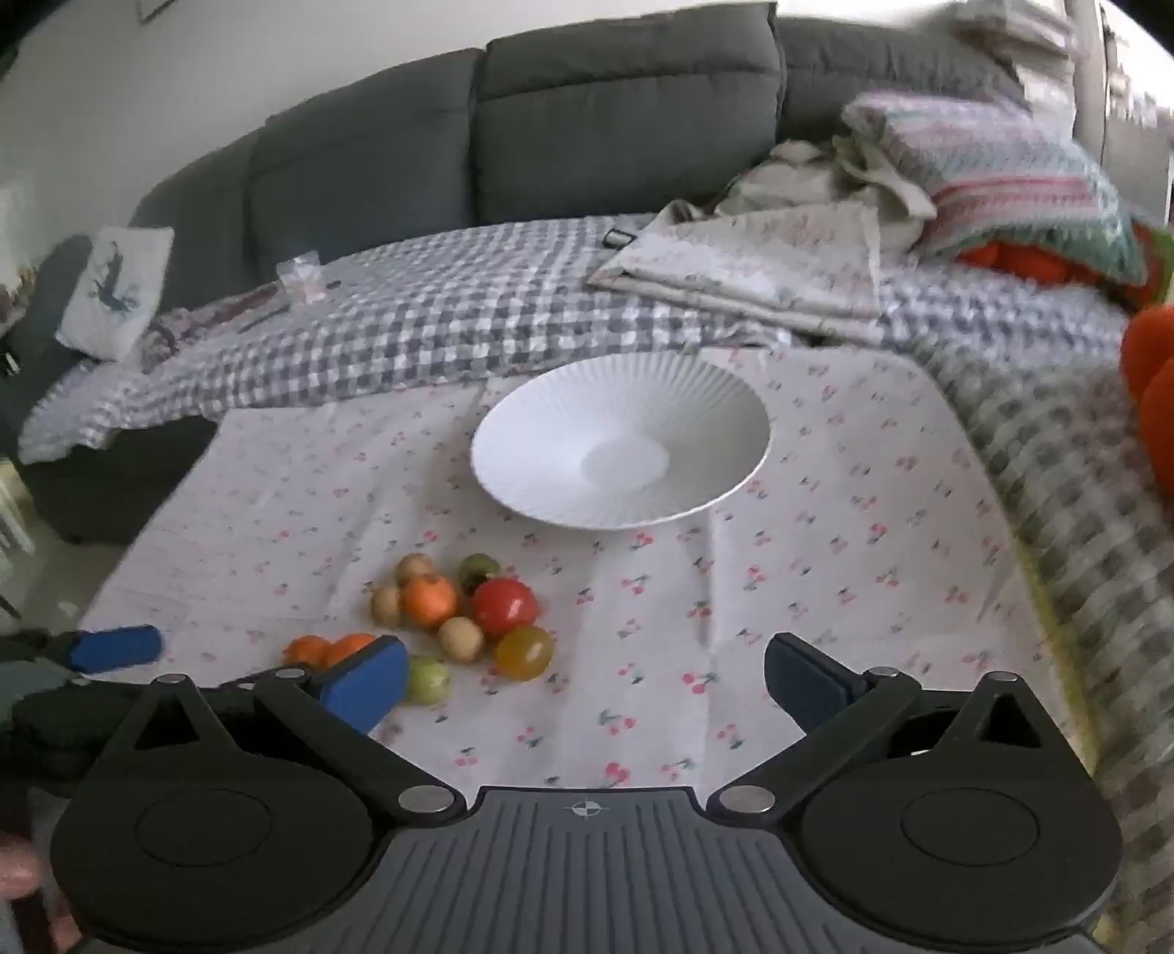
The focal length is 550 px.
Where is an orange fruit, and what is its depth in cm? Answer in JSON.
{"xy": [430, 601], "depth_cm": 31.4}
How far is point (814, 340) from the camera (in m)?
0.50
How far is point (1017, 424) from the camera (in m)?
0.31
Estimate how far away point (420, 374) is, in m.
0.56
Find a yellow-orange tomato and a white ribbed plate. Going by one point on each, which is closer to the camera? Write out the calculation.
Yellow-orange tomato: pixel (307, 650), depth ≈ 28.9 cm
White ribbed plate: pixel (613, 442), depth ≈ 43.6 cm
Comparison: 28.9 < 43.6
Closer to the camera: yellow-orange tomato
